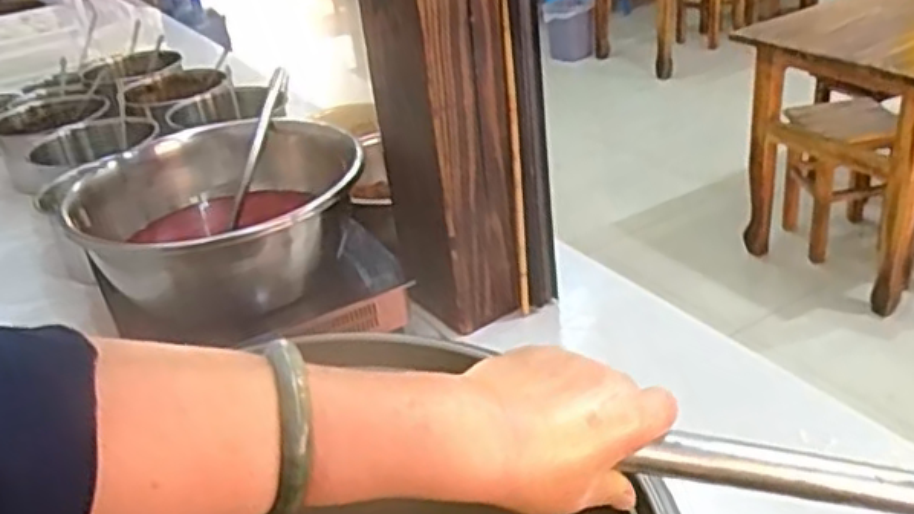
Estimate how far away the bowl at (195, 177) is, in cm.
109.0
